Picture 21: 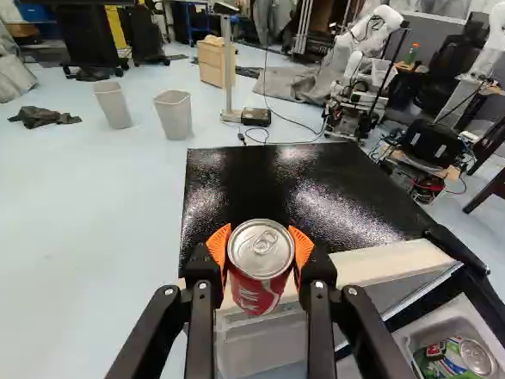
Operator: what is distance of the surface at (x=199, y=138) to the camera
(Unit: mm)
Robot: 2224mm
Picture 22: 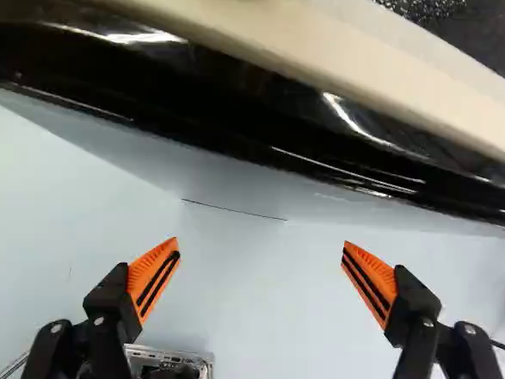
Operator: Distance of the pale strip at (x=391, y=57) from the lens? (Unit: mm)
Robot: 111mm
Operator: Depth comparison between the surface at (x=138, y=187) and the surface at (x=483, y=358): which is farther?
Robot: the surface at (x=138, y=187)
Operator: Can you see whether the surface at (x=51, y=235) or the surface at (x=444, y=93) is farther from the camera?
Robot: the surface at (x=51, y=235)
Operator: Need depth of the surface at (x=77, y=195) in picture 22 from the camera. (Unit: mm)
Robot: 772mm
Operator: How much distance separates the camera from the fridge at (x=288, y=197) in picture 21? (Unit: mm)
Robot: 408mm
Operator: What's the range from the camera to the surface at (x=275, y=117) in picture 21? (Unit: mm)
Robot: 2749mm
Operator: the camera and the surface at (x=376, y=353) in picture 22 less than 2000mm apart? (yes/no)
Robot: yes
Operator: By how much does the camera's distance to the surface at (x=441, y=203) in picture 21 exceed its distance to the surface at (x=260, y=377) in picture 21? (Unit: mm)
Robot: 832mm
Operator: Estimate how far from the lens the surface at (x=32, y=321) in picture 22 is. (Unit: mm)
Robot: 683mm
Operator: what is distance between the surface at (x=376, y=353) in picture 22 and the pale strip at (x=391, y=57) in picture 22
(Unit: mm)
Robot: 1306mm
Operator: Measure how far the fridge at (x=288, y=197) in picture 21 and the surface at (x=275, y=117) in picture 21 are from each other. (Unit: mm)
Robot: 2540mm
